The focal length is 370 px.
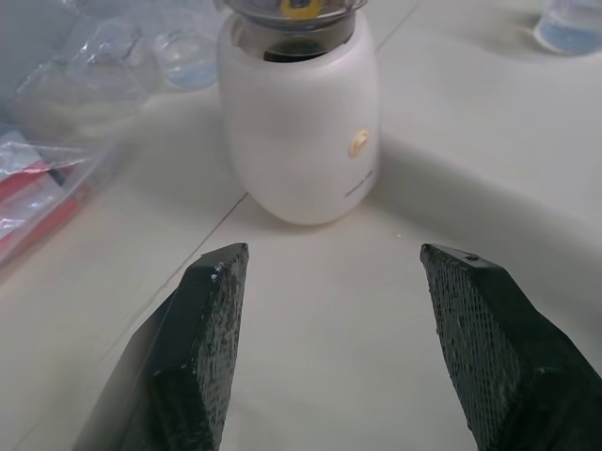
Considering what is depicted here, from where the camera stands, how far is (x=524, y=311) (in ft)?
0.21

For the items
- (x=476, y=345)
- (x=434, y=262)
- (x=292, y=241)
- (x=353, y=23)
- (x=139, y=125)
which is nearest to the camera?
(x=476, y=345)

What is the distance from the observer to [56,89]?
0.40 m

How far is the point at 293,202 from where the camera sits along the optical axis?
310 mm

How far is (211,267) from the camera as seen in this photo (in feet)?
0.25

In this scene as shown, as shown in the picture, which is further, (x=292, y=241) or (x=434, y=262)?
(x=292, y=241)

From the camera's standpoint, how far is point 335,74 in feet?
0.76

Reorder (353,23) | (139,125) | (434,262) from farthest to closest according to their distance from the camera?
(139,125)
(353,23)
(434,262)

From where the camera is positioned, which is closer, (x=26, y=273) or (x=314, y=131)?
(x=314, y=131)

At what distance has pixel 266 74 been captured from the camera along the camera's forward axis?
23.2 centimetres

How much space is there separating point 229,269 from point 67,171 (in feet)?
1.21

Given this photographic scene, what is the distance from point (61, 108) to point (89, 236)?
16.5 cm

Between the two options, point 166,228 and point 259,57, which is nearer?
point 259,57

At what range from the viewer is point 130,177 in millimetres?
392

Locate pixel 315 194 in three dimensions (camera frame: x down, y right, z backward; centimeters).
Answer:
(-2.7, 1.2, -30.4)

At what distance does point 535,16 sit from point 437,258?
0.54m

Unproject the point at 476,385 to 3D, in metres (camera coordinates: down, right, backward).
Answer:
(0.031, 0.034, -0.072)

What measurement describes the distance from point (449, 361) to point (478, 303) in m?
0.03

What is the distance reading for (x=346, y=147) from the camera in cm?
27.5

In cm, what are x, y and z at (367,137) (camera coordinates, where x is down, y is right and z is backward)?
(-6.9, 5.1, -28.5)

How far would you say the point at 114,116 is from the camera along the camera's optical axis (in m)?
0.43

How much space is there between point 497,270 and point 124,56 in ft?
1.56

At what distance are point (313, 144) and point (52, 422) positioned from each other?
0.28m
